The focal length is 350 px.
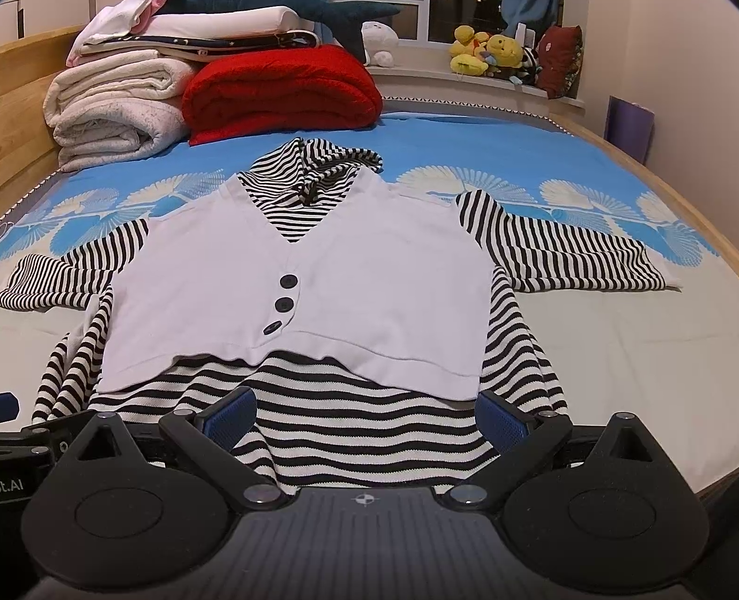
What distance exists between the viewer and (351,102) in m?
0.85

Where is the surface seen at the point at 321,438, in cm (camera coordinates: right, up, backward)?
(-3.7, -10.6, -25.4)

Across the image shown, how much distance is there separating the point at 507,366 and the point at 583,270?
24.5 centimetres

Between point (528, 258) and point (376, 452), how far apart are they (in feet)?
1.08

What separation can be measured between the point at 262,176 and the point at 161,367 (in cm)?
46.6

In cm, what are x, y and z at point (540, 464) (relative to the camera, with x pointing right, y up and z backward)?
(3.8, -3.6, -6.5)

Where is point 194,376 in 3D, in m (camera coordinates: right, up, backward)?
(-0.159, -0.069, -0.285)

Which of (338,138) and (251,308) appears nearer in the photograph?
(251,308)

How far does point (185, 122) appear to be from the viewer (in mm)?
839

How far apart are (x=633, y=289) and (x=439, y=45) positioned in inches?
81.26

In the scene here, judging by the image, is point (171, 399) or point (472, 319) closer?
point (171, 399)

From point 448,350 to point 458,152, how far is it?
645 mm

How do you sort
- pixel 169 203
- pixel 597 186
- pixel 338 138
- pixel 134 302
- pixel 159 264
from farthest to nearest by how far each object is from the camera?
pixel 338 138, pixel 597 186, pixel 169 203, pixel 159 264, pixel 134 302

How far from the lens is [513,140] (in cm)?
92.7

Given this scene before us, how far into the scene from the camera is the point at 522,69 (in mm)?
1246

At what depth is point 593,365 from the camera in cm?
31.4

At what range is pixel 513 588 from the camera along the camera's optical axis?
33 mm

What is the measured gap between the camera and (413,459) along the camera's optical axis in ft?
0.79

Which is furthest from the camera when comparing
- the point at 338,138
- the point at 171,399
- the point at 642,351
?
the point at 338,138

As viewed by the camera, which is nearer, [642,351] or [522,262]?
[642,351]

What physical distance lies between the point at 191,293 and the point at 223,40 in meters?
0.89

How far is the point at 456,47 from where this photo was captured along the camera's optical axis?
127.0 cm

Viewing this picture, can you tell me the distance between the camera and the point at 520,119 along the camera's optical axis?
1.18 meters
